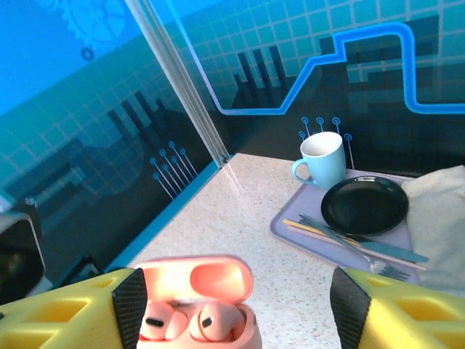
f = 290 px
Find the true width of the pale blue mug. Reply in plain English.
About 9.8 cm, judging by the image.
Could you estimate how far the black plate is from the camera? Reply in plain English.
I'd estimate 53.2 cm.
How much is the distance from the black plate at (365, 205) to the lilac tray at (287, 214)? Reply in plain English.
Somewhere around 15.4 cm.
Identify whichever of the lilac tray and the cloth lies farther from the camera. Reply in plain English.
The lilac tray, it's more distant.
